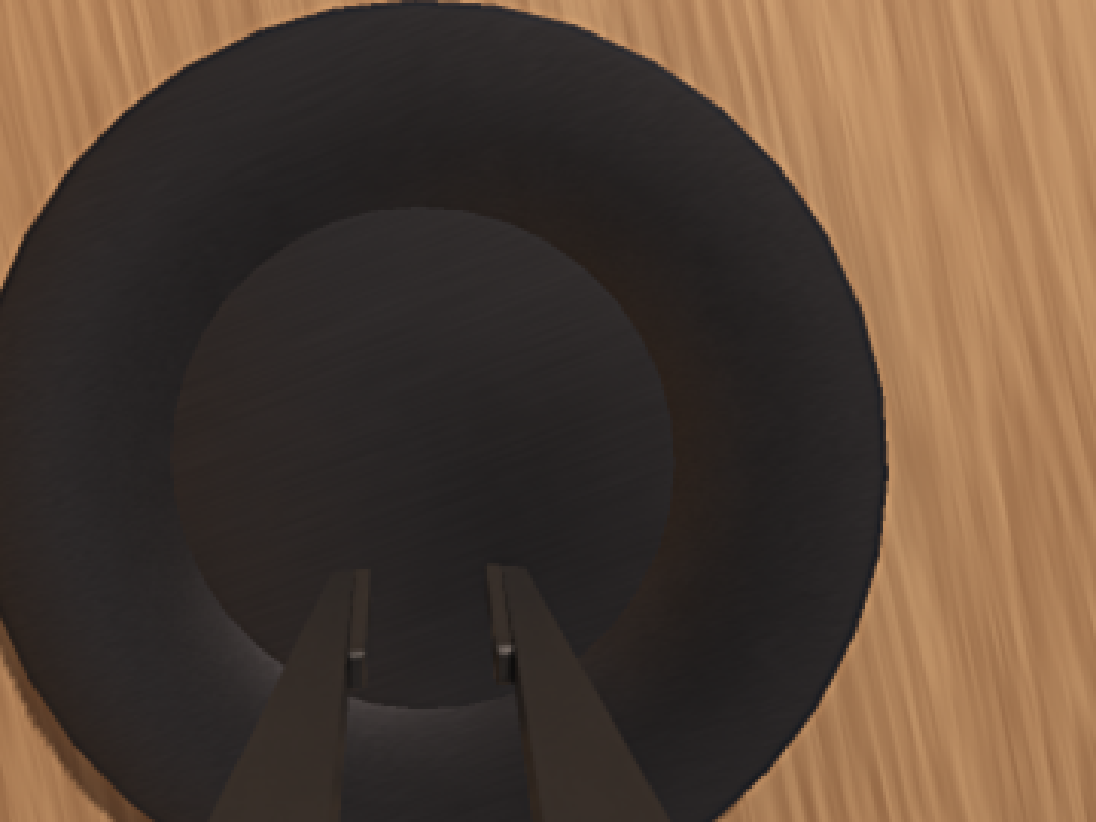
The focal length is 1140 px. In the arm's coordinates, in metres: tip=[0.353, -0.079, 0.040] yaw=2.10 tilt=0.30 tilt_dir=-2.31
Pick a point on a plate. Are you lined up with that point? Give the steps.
Plate: pixel (427, 412)
Going straight down, the gripper lands at: (461, 489)
Gap right in the picture ≈ -0.007 m
Gap up in the picture ≈ 0.018 m
Picture right, in the arm's axes = (cos(yaw), sin(yaw)) = (cos(2.10), sin(2.10)) = (-0.505, 0.863)
Picture up, in the arm's axes = (-sin(yaw), cos(yaw)) = (-0.863, -0.505)
Move = gap right × picture right + gap up × picture up = -0.007 × (-0.505, 0.863) + 0.018 × (-0.863, -0.505) = (-0.012, -0.015) m
Goal = tip + move = (0.353, -0.079) + (-0.012, -0.015) = (0.341, -0.094) m
Distance to move = √((-0.012)² + (-0.015)²) = 0.019 m
Lined up (within 0.02 m)? 0.019 < 0.02, so yes
